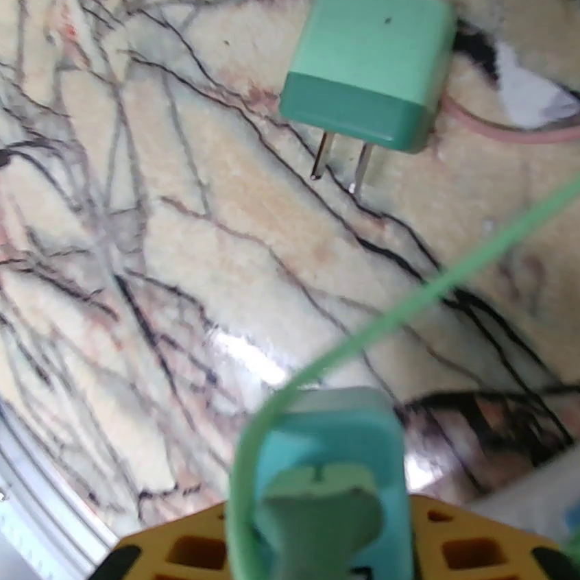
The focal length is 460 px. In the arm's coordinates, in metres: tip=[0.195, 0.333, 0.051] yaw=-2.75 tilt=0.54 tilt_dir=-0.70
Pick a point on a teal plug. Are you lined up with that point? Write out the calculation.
Teal plug: pixel (328, 458)
Spot straight below the gripper: (392, 405)
Error right in the image ~ 0.003 m
Error up in the image ~ 0.017 m, after correcting for the viewing angle (in raw pixels, the point is below the landing spot)
Image right, in the arm's axes = (cos(yaw), sin(yaw)) = (cos(-2.75), sin(-2.75)) = (-0.924, -0.382)
Image up, in the arm's axes = (-sin(yaw), cos(yaw)) = (0.382, -0.924)
Move = error right * image right + error up * image up = 0.003 * (-0.924, -0.382) + 0.017 * (0.382, -0.924) = (0.004, -0.017) m
New position = tip + move = (0.195, 0.333) + (0.004, -0.017) = (0.199, 0.316) m
Length of the move = sqrt(0.004**2 + (-0.017)**2) = 0.017 m
Lined up (within 0.02 m)? 0.017 < 0.02, so yes
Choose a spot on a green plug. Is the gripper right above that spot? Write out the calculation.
Green plug: pixel (369, 67)
Spot straight below the gripper: (392, 405)
Error right in the image ~ 0.001 m
Error up in the image ~ 0.096 m
Image right, in the arm's axes = (cos(yaw), sin(yaw)) = (cos(-2.75), sin(-2.75)) = (-0.924, -0.382)
Image up, in the arm's axes = (-sin(yaw), cos(yaw)) = (0.382, -0.924)
Move = error right * image right + error up * image up = 0.001 * (-0.924, -0.382) + 0.096 * (0.382, -0.924) = (0.036, -0.089) m
New position = tip + move = (0.195, 0.333) + (0.036, -0.089) = (0.231, 0.244) m
Length of the move = sqrt(0.036**2 + (-0.089)**2) = 0.096 m
Lined up (within 0.02 m)? 0.096 >= 0.02, so no
